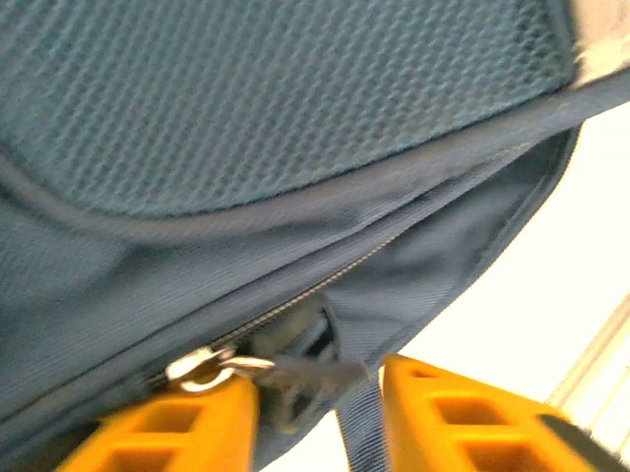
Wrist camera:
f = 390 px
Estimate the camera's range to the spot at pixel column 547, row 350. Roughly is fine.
219 millimeters, roughly.
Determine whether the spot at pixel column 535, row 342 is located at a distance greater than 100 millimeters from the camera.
Yes.
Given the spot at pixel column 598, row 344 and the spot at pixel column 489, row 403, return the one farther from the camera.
The spot at pixel column 598, row 344 lies farther out.
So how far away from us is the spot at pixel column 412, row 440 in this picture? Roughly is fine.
I'd say 69 millimeters.
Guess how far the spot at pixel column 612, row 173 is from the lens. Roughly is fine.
Its depth is about 274 millimeters.
